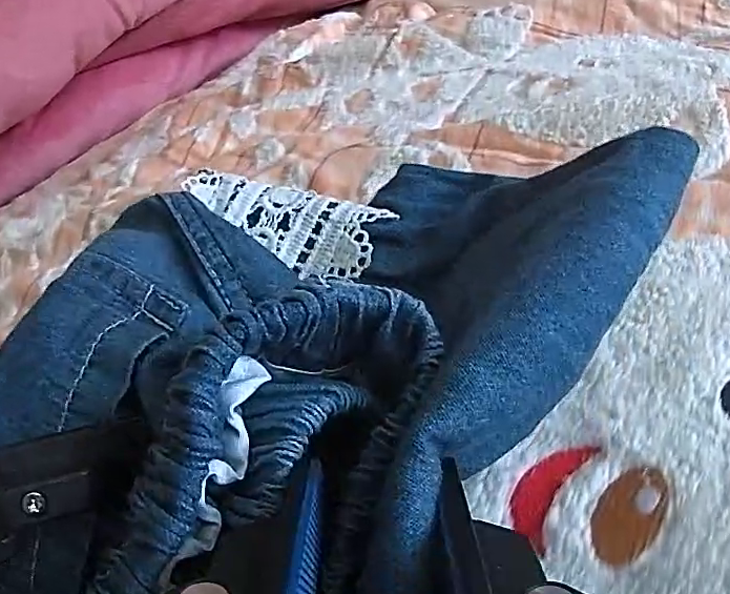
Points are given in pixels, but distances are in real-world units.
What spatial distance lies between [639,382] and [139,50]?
0.583 meters

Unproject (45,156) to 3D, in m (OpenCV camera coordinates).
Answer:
(-0.325, -0.145, 0.590)

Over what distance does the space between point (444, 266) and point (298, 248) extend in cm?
4.4

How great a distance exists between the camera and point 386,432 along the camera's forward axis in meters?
0.117

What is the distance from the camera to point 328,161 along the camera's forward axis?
36.5cm

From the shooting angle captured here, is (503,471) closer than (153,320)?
No

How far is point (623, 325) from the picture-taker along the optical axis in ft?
0.768

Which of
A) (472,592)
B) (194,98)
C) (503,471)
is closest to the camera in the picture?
(472,592)

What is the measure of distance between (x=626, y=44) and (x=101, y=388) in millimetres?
433

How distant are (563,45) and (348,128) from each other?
0.598 feet

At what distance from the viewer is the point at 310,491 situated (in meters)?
0.102

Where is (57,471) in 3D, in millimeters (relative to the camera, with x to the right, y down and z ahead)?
(-63, 35, 117)

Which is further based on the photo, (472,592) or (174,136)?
(174,136)

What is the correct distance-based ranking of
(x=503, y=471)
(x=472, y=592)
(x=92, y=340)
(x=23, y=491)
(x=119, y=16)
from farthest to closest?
(x=119, y=16)
(x=503, y=471)
(x=92, y=340)
(x=23, y=491)
(x=472, y=592)

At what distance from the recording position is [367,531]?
11.3 centimetres

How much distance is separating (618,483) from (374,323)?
112 millimetres

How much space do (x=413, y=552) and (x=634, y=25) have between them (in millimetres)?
472

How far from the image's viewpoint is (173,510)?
4.33 inches

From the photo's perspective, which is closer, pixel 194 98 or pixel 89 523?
pixel 89 523

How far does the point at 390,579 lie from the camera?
0.100 metres

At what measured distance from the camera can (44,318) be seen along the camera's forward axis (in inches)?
6.17

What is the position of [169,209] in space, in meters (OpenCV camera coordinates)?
(-0.058, -0.026, 0.183)

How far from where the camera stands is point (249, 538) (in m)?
0.090
